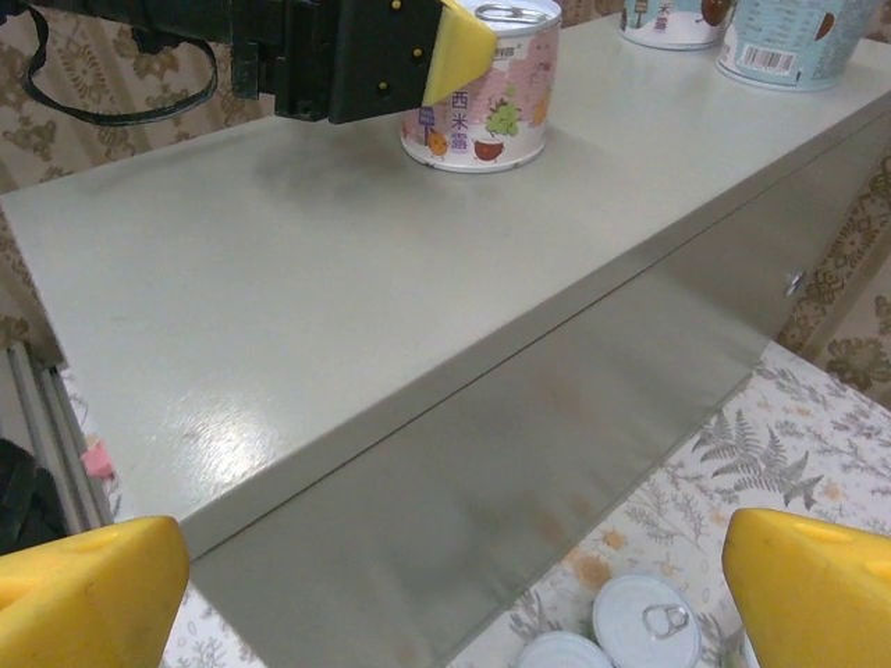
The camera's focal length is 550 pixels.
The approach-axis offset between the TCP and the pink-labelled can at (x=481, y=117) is 0.185 metres.
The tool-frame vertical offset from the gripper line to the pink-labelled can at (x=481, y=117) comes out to 0.057 metres up.
